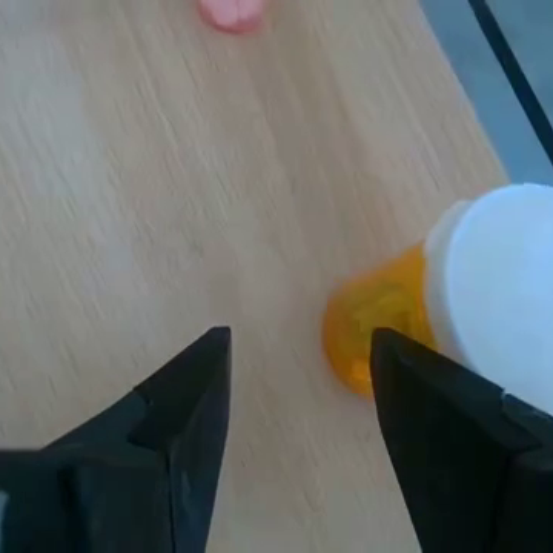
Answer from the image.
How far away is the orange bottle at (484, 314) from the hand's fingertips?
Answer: About 4.1 cm
